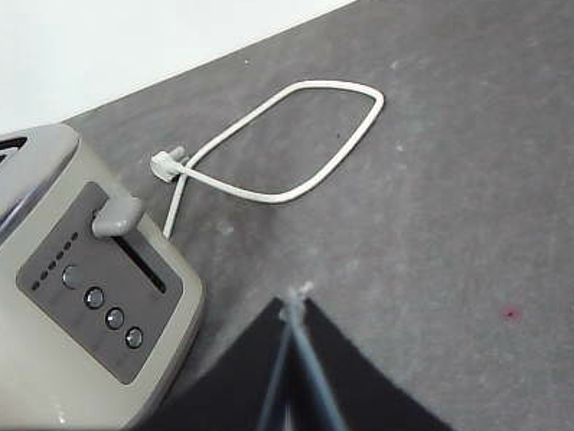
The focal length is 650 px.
What's the depth to the point at column 555, row 378? Tell me briefly. Answer: Estimated at 337 mm.
Out of the point at column 312, row 81 and the point at column 306, row 379, which one is the farther away? Tell me briefly. Answer: The point at column 312, row 81, by depth.
How much greater is the camera distance to the point at column 502, row 172 than to the point at column 2, row 316? Tell me briefly. Answer: The point at column 502, row 172 is farther by 98 mm.
